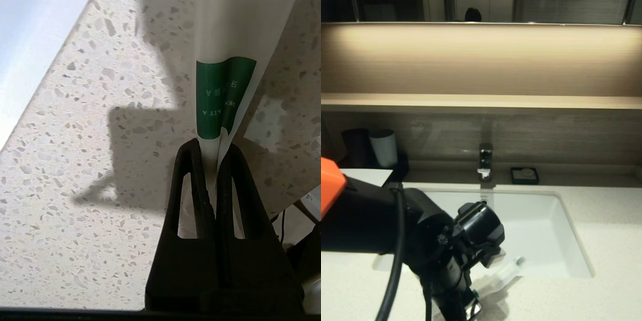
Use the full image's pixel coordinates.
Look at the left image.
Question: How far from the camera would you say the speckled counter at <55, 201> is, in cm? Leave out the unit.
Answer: 16.6

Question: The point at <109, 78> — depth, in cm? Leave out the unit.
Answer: 12.5

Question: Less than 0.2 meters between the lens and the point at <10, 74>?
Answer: No

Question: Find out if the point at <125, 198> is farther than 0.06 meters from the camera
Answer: Yes

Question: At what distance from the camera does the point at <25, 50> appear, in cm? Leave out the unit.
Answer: 27.1

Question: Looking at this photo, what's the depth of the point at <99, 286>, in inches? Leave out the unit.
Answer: 7.8

